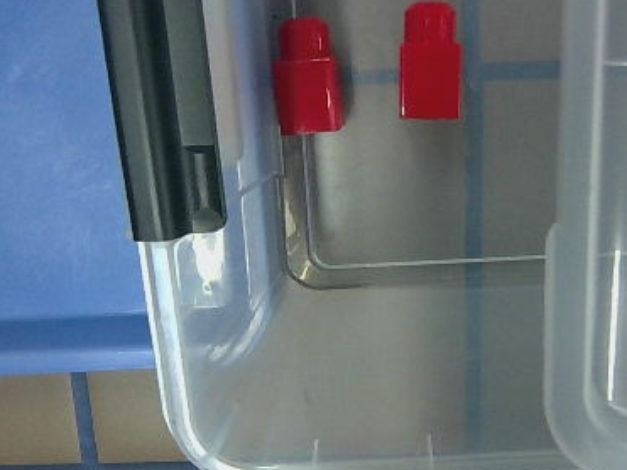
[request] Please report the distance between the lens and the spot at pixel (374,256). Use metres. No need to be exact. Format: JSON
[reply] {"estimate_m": 0.45}
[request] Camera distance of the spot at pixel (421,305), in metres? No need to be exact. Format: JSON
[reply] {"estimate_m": 0.44}
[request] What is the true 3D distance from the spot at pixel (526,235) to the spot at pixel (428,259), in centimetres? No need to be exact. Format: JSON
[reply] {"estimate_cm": 6}
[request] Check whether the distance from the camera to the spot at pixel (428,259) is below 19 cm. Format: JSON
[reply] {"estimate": false}
